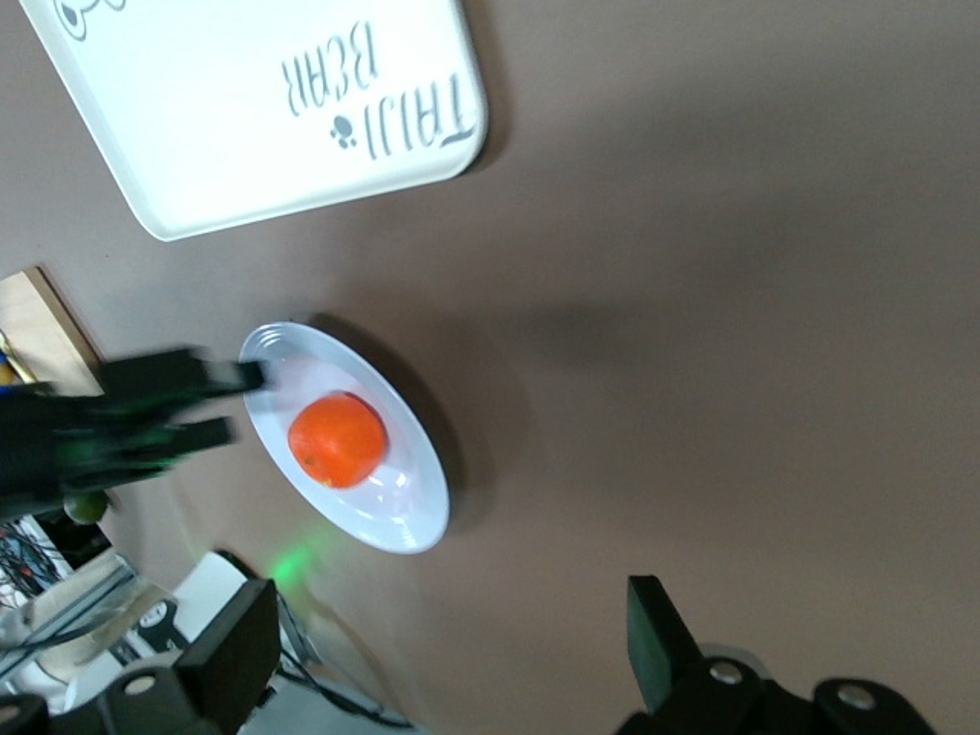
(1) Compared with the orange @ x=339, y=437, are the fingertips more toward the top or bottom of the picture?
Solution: Bottom.
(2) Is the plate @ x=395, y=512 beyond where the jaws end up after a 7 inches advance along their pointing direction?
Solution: Yes.
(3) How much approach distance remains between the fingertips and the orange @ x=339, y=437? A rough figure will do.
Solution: 11 inches.
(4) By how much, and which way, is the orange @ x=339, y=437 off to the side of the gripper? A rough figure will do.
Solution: 4 inches left.
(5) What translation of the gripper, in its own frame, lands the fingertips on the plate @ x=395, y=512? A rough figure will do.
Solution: 3 inches left, then 4 inches down, then 13 inches forward.
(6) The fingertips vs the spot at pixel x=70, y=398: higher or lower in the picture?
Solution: Lower.
